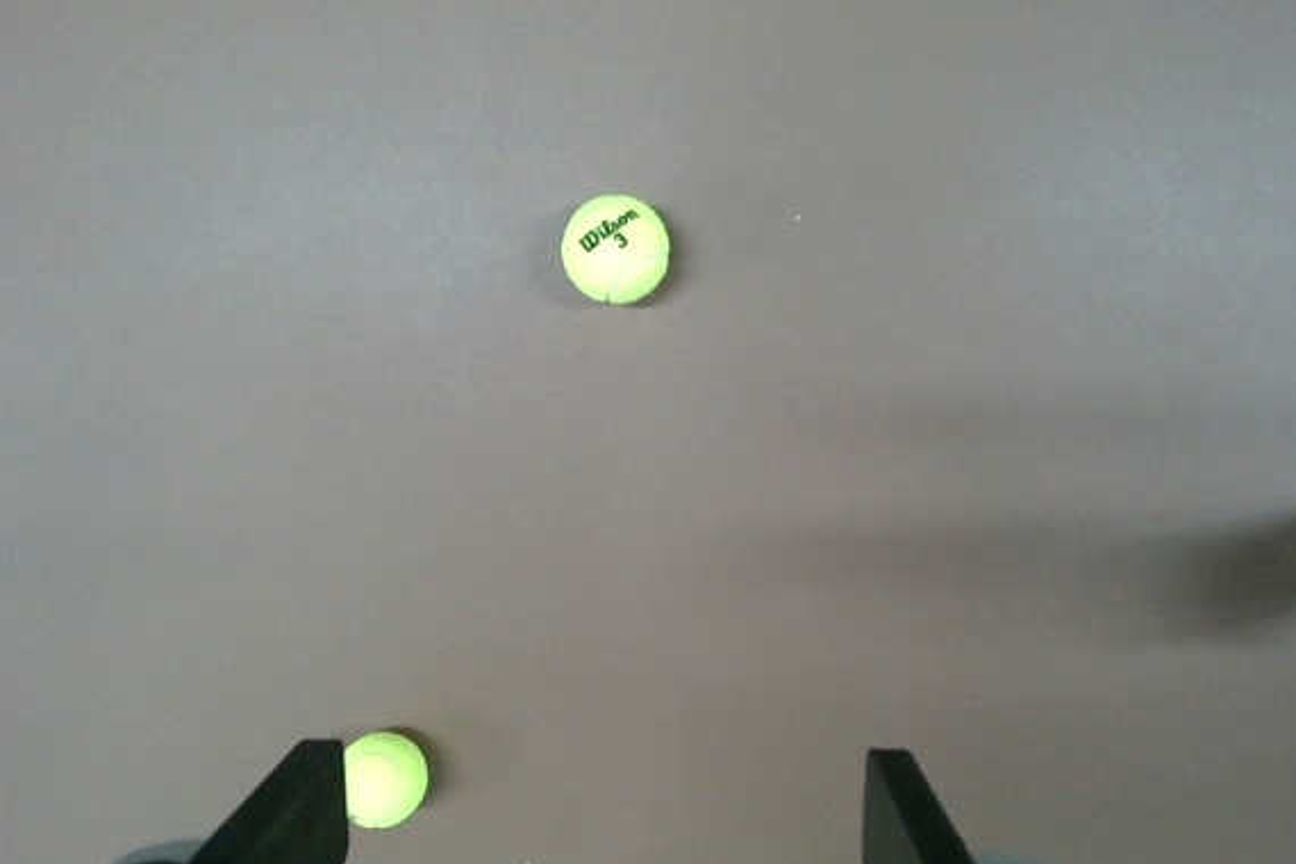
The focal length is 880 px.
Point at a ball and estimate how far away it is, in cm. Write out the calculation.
Position in the image: (617, 239)
Endpoints: (616, 196), (616, 303)
Apparent size = 303 - 196 = 107 px
Physical size ≈ 6.6 cm
Distance = focal length * physical size / apparent size = 880 * 6.6 / 107 = 54.3 cm
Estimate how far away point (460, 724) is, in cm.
67.7
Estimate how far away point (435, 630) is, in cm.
66.3
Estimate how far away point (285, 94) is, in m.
0.595
